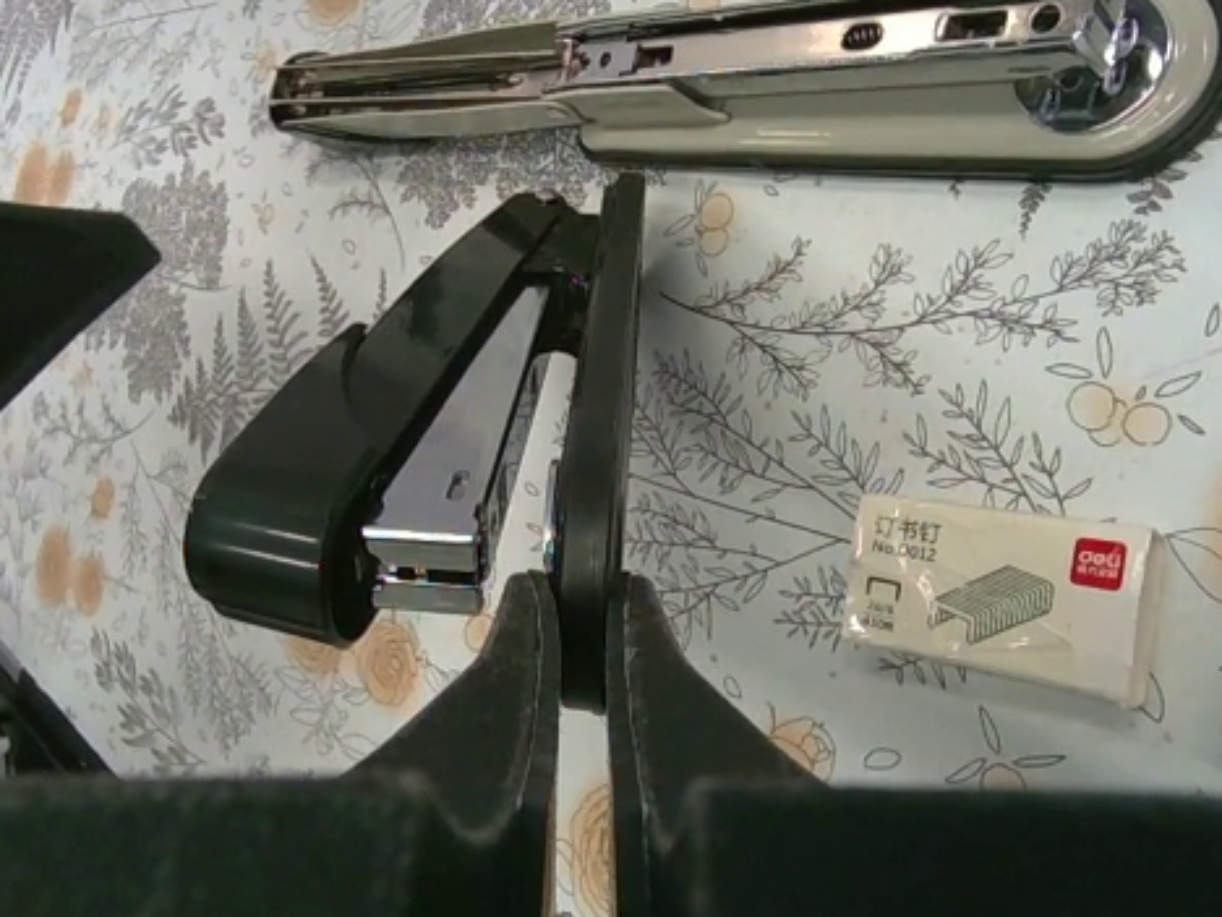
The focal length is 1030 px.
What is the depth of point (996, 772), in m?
0.203
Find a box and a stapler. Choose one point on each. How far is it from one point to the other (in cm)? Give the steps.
Box: at (1037, 599), depth ~ 18.4 cm
Stapler: at (1079, 66), depth ~ 18.5 cm
Offset in the image plane ~ 9.7 cm
Depth offset = 18.5 - 18.4 = 0.1 cm
Straight-line distance = sqrt(offset in the image plane**2 + depth offset**2) = sqrt(9.7**2 + 0.1**2) = 9.7 cm
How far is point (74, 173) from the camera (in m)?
0.521
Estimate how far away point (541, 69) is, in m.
0.277
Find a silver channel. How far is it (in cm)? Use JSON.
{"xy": [439, 508], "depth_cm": 15.0}
